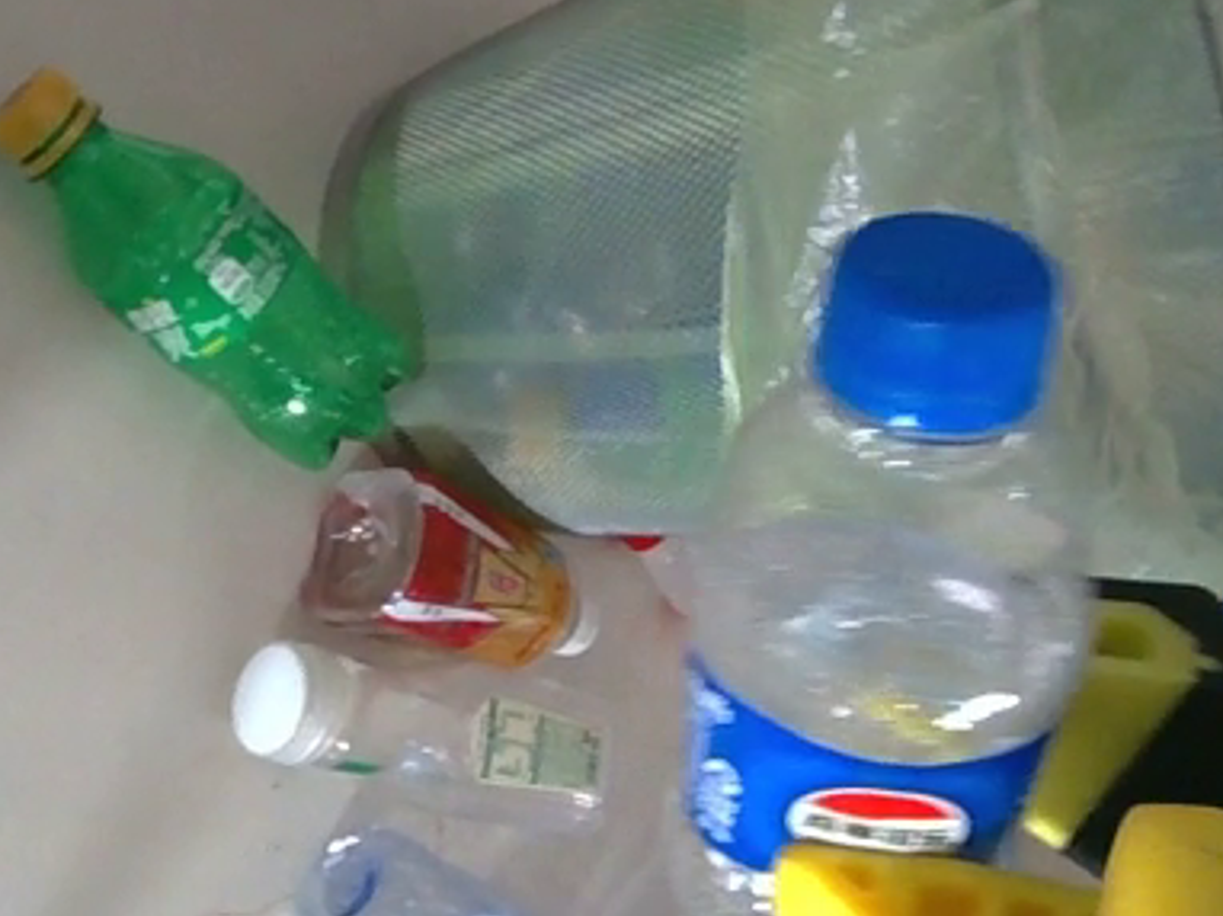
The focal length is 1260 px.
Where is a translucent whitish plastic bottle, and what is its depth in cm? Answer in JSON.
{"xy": [885, 632], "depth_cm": 19.1}
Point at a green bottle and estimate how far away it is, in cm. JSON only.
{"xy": [174, 241], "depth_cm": 39.0}
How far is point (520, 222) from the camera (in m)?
0.432
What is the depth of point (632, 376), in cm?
41.1
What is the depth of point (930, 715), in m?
0.190
